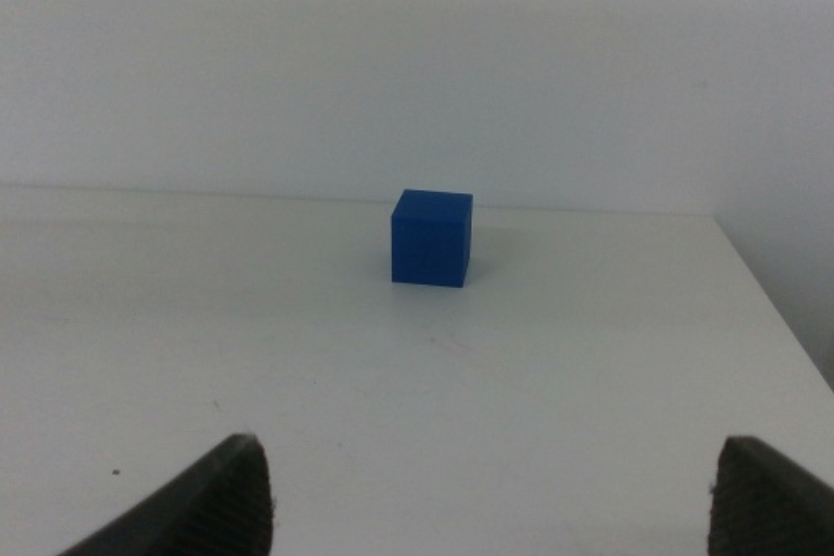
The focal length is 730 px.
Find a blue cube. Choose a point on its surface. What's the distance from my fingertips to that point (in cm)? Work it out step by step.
Where the fingertips would meet: at (498, 482), depth ≈ 11.9 cm
Blue cube: at (433, 238), depth ≈ 48.9 cm
Ahead = object depth − fingertip depth = 48.9 − 11.9 = 37.0 cm
Right of the fingertips ≈ -2.3 cm
Down from the fingertips ≈ -6.4 cm
Straight-line distance = √(ahead² + right² + down²) = √(37.0² + (-2.3)² + (-6.4)²) = 37.6 cm
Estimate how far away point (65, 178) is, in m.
0.640
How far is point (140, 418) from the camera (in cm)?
37.6
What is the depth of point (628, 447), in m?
0.371
